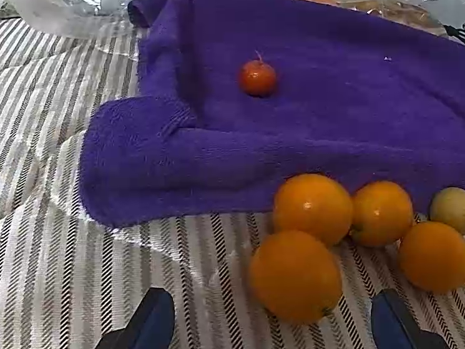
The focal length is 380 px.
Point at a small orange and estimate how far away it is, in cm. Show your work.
Position in the image: (295, 280)
Opposite edges: (260, 244), (331, 310)
Apparent size = sqrt((331 - 260)^2 + (310 - 244)^2) = 97 px
True size ≈ 3.5 cm
Distance from the camera = focal length * true size / apparent size = 380 * 3.5 / 97 = 13.7 cm
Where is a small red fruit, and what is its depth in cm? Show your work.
Position in the image: (256, 77)
Opposite edges: (243, 65), (271, 93)
Apparent size = sqrt((271 - 243)^2 + (93 - 65)^2) = 40 px
True size ≈ 2.5 cm
Distance from the camera = focal length * true size / apparent size = 380 * 2.5 / 40 = 23.8 cm
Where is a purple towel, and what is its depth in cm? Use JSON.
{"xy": [371, 100], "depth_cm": 27.3}
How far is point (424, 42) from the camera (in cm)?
35.0
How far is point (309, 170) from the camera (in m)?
0.165
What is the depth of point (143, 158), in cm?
13.9
